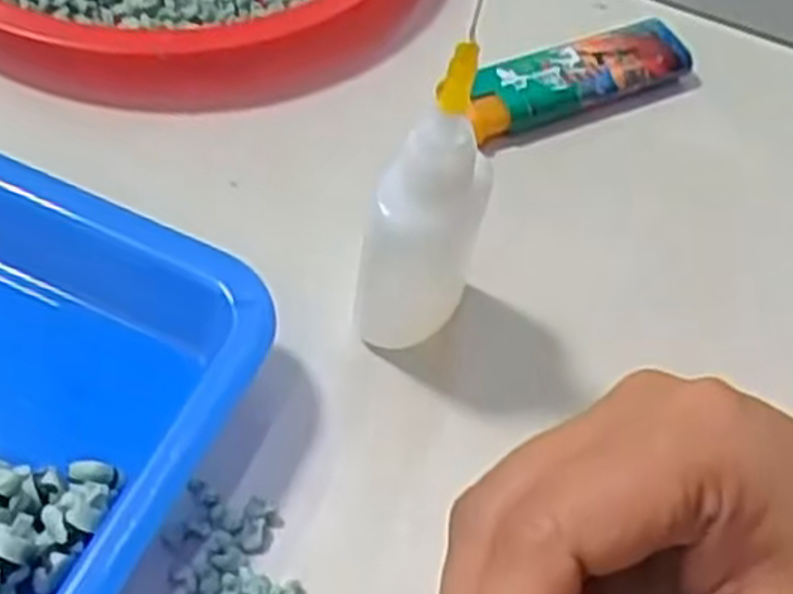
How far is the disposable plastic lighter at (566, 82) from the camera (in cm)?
33.5
